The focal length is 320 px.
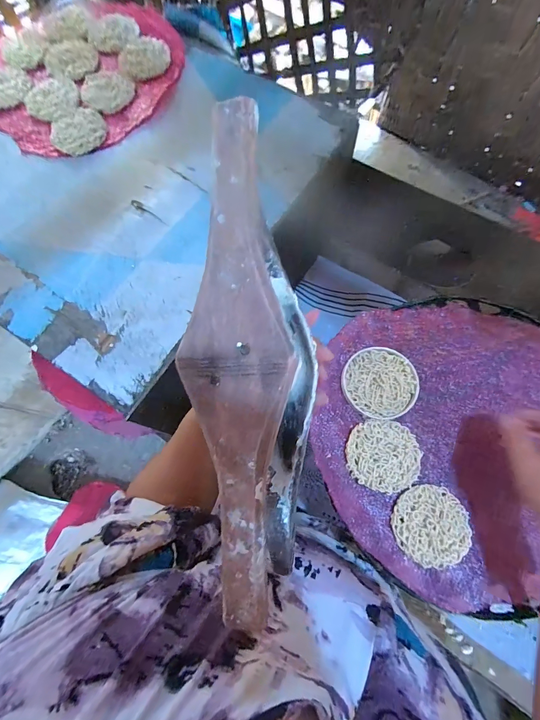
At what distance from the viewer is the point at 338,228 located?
26.44 inches

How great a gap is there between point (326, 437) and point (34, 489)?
1.456 metres

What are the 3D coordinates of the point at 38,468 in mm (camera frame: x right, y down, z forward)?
(-955, 450, 1308)

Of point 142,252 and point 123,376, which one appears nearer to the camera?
point 123,376

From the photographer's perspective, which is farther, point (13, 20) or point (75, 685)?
point (13, 20)

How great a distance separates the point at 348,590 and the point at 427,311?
0.334 m

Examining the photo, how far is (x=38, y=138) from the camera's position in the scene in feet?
1.604

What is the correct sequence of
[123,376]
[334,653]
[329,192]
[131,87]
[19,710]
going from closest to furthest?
[19,710], [334,653], [123,376], [131,87], [329,192]

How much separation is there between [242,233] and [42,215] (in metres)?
0.440

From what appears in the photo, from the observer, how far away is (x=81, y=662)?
0.518ft

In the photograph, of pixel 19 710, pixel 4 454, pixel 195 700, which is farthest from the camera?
pixel 4 454

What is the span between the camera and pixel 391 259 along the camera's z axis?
683mm

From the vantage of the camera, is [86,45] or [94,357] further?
[86,45]

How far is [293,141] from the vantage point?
18.95 inches

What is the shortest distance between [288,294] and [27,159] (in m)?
0.512

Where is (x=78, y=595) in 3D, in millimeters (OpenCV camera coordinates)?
(-116, 143, 188)

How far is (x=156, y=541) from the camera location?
235mm

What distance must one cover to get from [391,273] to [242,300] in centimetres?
61.6

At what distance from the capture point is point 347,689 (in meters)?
0.208

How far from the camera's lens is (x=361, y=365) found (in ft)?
1.293

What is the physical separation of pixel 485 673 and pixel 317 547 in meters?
0.403

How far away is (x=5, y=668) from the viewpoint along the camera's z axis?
0.149 meters

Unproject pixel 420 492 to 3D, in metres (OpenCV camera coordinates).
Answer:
(0.162, 0.143, 0.344)
